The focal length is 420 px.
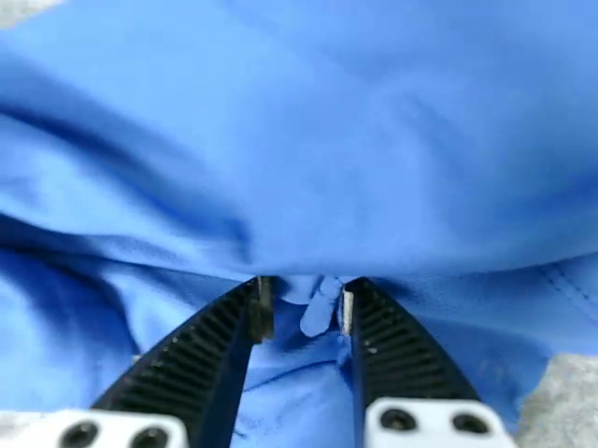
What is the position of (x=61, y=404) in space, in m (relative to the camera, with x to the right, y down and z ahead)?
(-0.071, 0.058, 0.133)

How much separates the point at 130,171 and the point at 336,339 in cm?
7.9

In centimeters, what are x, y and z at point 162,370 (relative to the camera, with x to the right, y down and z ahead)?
(-2.6, 3.2, 8.8)

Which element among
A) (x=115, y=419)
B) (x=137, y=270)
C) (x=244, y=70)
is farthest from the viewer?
(x=137, y=270)

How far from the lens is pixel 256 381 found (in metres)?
0.14

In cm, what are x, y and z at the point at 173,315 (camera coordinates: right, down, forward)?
(-3.6, 3.0, 13.2)

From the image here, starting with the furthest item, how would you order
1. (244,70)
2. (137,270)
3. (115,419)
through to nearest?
1. (137,270)
2. (244,70)
3. (115,419)

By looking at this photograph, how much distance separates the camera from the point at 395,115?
0.352 feet

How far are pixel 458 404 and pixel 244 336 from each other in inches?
2.09

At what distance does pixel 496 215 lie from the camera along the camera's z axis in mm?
110

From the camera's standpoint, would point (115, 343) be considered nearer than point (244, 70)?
No

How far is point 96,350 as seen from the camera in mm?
132

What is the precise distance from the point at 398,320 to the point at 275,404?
0.06 metres

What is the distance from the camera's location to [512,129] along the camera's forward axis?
0.343ft

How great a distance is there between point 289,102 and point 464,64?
4.3 cm

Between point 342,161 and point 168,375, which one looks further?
point 342,161

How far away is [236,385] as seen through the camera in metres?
0.10

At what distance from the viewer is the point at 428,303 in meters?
0.12

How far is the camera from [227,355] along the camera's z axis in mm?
95

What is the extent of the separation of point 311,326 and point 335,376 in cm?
2.1

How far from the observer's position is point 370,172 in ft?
0.37

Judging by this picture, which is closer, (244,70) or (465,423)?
(465,423)
